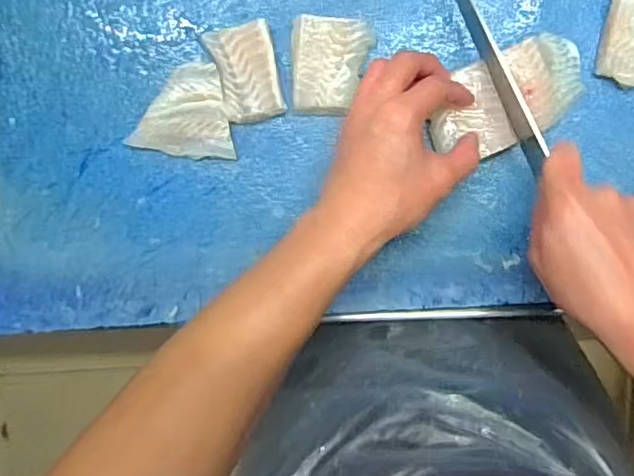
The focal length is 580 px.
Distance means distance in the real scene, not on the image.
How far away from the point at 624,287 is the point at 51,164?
41.8 cm

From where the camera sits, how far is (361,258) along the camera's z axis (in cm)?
37.7

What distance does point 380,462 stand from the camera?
363 millimetres

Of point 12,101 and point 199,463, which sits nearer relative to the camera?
point 199,463

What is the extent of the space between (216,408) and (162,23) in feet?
0.925

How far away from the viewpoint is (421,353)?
46.6 cm

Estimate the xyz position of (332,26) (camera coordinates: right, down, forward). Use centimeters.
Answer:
(1.3, -15.8, 42.5)

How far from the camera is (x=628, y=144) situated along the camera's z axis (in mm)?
433

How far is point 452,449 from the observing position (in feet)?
1.178

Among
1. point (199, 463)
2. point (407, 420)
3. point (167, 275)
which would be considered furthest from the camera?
point (167, 275)

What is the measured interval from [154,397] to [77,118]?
0.784ft

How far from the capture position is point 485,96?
422 mm

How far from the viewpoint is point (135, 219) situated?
1.585 ft

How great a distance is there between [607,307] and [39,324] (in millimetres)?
410

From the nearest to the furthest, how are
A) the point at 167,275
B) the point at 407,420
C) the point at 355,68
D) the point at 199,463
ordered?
the point at 199,463 < the point at 407,420 < the point at 355,68 < the point at 167,275

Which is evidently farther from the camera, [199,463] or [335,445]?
[335,445]

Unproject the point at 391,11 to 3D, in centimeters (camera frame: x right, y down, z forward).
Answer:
(5.9, -17.7, 43.7)

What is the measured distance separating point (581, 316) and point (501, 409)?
85mm

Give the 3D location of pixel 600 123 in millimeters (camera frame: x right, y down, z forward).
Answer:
(230, -92, 432)

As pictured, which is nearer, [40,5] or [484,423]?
[484,423]

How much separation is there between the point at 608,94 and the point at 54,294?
18.10 inches

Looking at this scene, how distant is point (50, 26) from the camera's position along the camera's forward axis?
1.503ft

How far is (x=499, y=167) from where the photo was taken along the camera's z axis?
445mm
